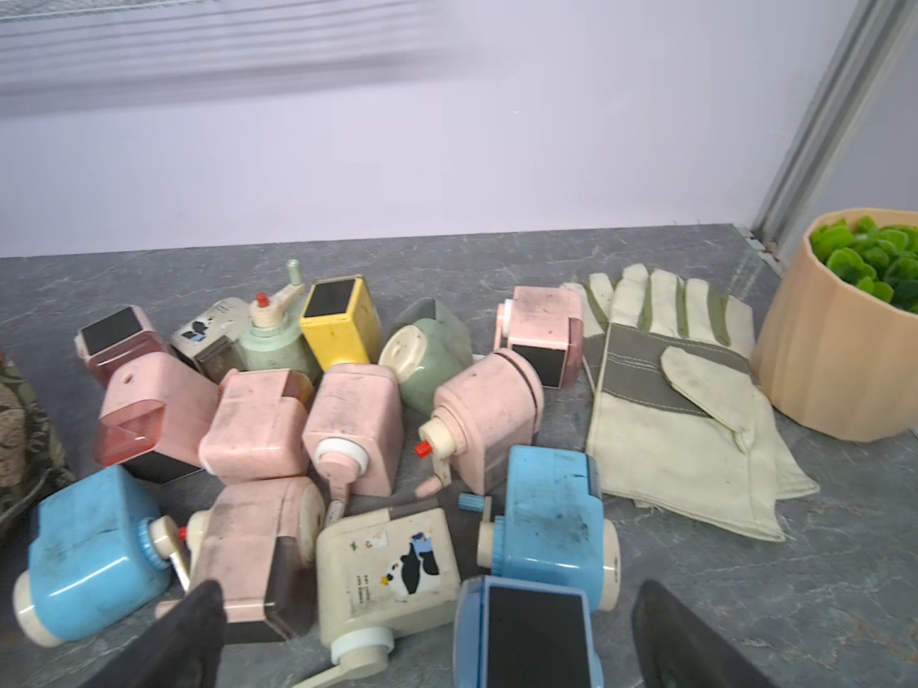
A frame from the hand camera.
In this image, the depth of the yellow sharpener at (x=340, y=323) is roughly 33.6 centimetres.
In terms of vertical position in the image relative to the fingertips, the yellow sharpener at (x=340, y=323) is further up.
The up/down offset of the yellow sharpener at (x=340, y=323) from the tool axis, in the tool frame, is 3.2 centimetres down.
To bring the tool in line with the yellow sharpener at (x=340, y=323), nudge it left.
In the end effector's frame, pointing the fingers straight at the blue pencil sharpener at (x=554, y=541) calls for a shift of 7.2 centimetres right and 9.7 centimetres down.
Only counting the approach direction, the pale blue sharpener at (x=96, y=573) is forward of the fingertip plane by 10.9 centimetres.
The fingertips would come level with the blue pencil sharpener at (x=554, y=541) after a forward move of 10.9 centimetres.
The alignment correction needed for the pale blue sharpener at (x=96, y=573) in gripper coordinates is 19.4 centimetres left and 12.4 centimetres down.
